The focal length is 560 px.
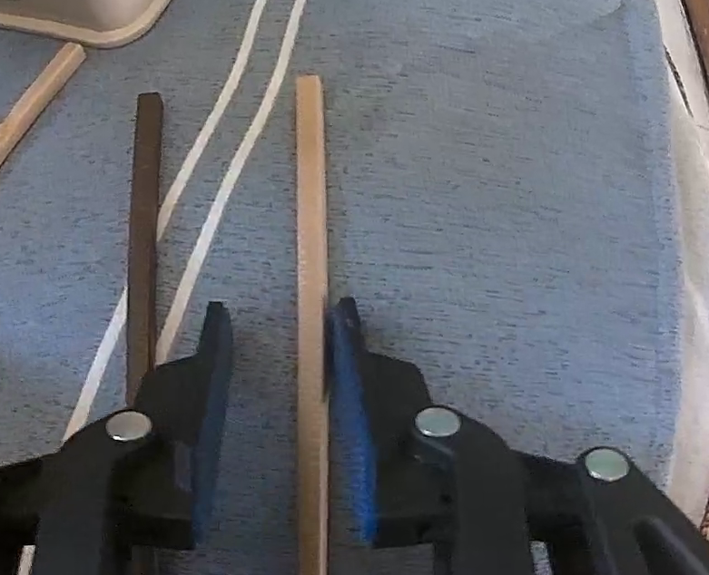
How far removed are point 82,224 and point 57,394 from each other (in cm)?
4.8

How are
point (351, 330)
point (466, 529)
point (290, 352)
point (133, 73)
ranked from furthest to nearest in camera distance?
point (133, 73) → point (290, 352) → point (351, 330) → point (466, 529)

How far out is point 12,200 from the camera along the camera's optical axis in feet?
0.458

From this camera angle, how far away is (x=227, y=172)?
0.485 feet

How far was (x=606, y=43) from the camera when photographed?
0.162 meters

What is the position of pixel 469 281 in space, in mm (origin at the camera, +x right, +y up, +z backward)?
(29, 1, -141)

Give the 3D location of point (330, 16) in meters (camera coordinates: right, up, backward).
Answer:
(-0.006, 0.088, -0.167)

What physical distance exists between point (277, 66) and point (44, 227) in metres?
0.085

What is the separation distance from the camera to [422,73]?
159 mm

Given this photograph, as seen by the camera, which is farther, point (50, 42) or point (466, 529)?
point (50, 42)

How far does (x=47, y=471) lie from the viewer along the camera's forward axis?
70mm

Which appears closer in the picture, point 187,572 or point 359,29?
point 187,572

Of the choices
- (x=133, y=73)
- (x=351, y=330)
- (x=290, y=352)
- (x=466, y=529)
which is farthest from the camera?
(x=133, y=73)

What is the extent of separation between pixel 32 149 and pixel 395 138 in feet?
0.363

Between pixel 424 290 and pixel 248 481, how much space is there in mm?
62

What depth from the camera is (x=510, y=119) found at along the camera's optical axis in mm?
156

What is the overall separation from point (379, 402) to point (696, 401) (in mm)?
106

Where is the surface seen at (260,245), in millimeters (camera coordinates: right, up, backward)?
(-24, 11, -141)

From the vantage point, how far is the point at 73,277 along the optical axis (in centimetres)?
13.4

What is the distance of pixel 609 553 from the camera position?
5.9 centimetres

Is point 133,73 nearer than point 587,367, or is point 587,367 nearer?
point 587,367

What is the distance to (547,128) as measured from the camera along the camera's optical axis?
0.155 meters

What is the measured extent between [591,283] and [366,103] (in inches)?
3.24
